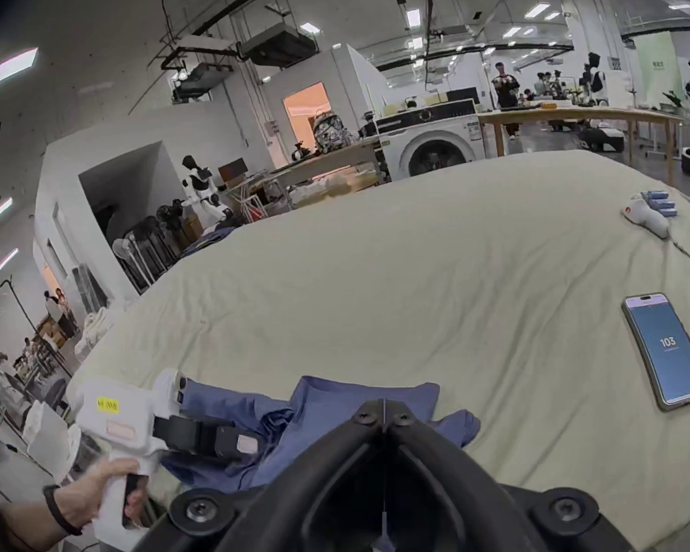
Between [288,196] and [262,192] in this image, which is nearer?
[288,196]

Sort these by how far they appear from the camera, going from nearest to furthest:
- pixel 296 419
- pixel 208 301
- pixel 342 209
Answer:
1. pixel 296 419
2. pixel 208 301
3. pixel 342 209

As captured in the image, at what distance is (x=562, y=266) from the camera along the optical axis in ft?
0.961

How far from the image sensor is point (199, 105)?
474.3 centimetres

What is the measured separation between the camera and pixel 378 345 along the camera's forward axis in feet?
1.058

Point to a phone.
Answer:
(665, 351)

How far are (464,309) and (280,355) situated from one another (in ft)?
0.874

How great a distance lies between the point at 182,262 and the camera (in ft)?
3.878

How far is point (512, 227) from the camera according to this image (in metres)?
0.425

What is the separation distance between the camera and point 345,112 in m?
5.554

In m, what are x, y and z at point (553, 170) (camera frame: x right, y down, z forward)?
(0.638, -0.347, 0.608)

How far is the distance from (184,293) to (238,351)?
50.9cm

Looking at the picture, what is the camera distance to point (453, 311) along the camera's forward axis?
0.317 metres

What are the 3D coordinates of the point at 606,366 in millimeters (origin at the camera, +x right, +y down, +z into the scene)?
(254, 88, 160)

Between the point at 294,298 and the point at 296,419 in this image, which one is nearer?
the point at 296,419

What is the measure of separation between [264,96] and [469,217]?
280.88 inches

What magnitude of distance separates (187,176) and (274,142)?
3.165 metres

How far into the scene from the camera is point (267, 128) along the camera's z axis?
571.8cm
